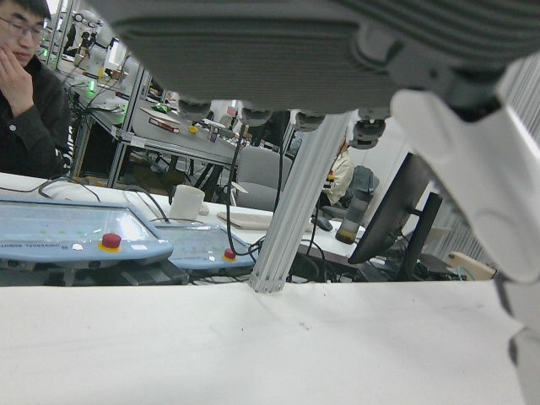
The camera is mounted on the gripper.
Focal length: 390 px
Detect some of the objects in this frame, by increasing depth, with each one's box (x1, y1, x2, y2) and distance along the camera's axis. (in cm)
- aluminum extrusion post: [249, 112, 351, 293], 69.4 cm
- white mug: [169, 185, 205, 220], 117.3 cm

